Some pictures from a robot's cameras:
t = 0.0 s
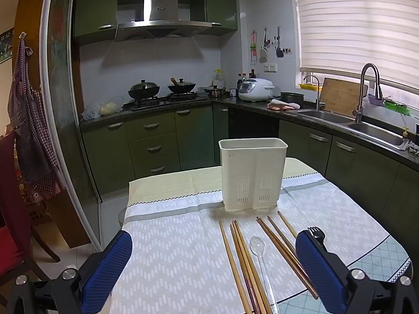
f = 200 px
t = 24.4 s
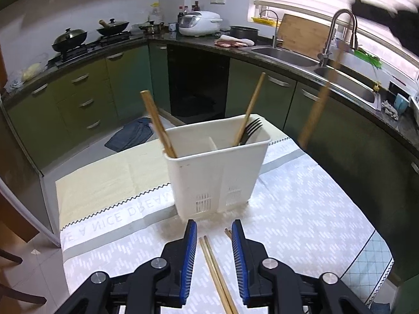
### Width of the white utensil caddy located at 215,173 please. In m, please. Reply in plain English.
My estimate is 0.137 metres.

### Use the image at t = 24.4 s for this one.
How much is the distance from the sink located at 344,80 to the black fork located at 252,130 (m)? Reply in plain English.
approx 1.048 metres

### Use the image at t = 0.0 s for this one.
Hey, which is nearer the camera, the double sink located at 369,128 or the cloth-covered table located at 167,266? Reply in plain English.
The closer one is the cloth-covered table.

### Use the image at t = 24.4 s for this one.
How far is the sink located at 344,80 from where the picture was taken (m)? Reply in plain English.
It's 0.869 metres away.

